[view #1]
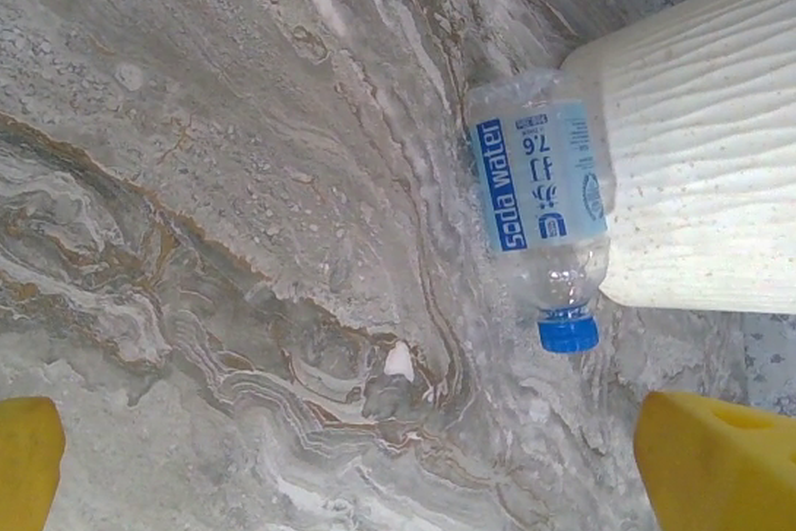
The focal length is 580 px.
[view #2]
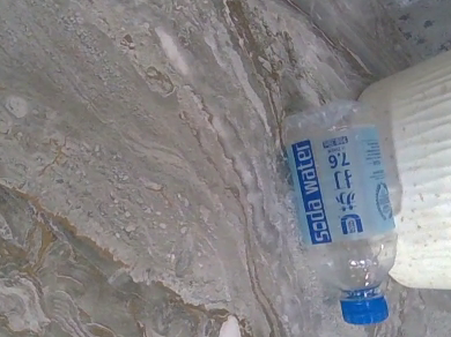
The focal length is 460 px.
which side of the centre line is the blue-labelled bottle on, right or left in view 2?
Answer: Right
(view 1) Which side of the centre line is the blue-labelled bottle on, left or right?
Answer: Right
